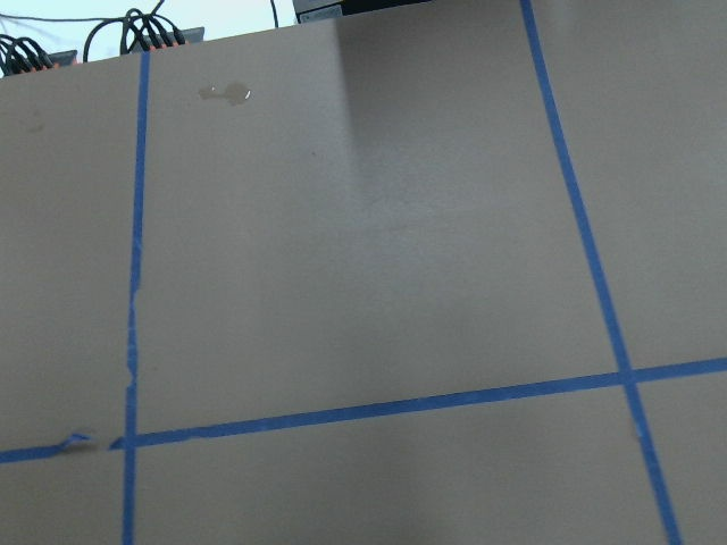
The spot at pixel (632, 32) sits 505 mm from the camera.
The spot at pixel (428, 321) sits 436 mm from the camera.
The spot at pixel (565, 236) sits 447 mm from the camera.
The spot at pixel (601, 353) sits 413 mm from the camera.
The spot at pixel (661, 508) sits 374 mm from the camera.
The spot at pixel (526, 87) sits 499 mm from the camera.
